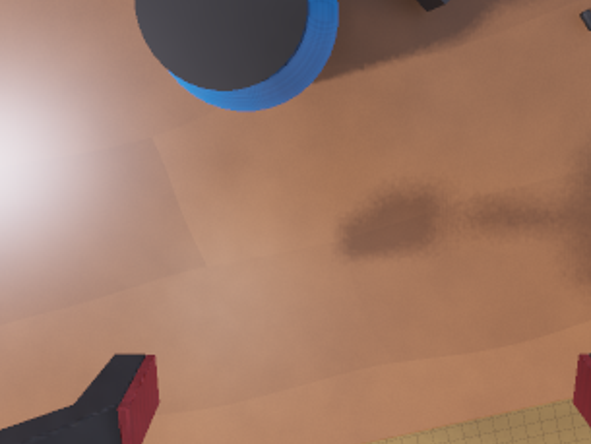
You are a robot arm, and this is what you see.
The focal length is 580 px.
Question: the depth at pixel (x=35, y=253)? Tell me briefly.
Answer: Close to 21.9 cm.

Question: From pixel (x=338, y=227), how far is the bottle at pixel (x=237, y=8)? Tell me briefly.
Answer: About 12.3 cm apart.

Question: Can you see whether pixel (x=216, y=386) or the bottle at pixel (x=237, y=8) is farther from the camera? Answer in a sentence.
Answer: That's pixel (x=216, y=386).

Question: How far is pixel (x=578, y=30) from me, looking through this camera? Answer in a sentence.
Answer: That's 19.0 cm.

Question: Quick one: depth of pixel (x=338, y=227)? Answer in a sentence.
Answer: It's 21.2 cm away.

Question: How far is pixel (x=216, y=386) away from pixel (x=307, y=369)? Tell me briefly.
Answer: About 3.7 cm.

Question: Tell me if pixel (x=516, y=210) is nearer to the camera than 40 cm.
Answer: Yes

